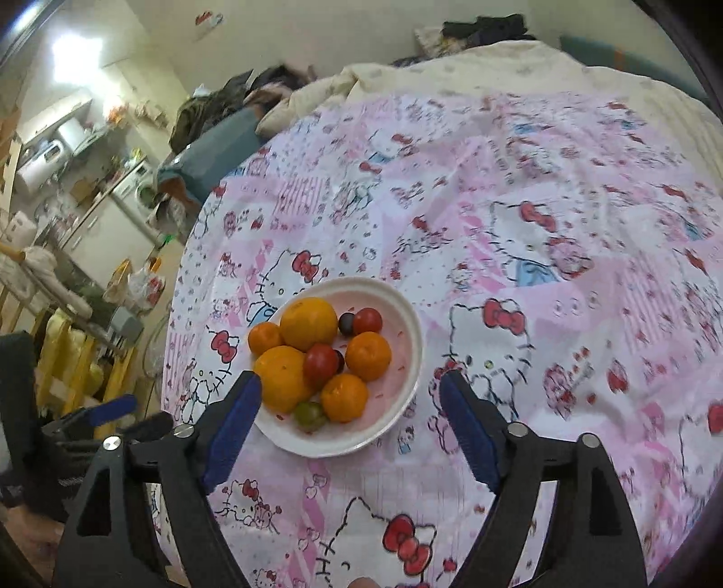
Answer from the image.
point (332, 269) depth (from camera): 35.3 cm
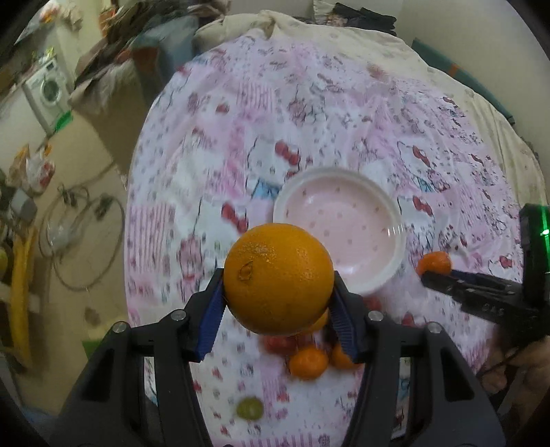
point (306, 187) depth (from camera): 31.6 cm
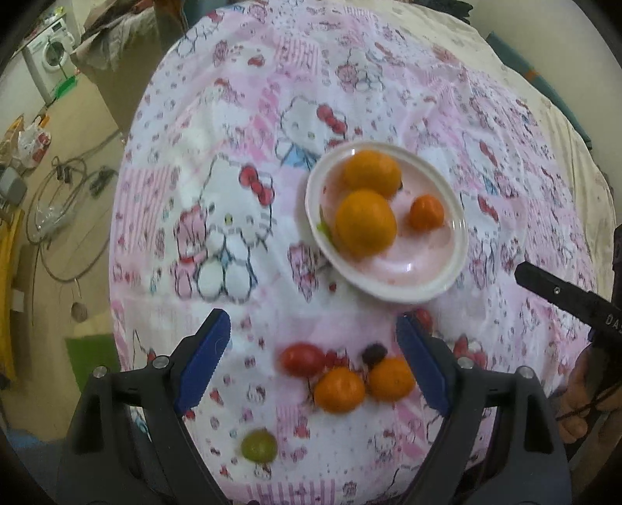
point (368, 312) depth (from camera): 22.2 cm
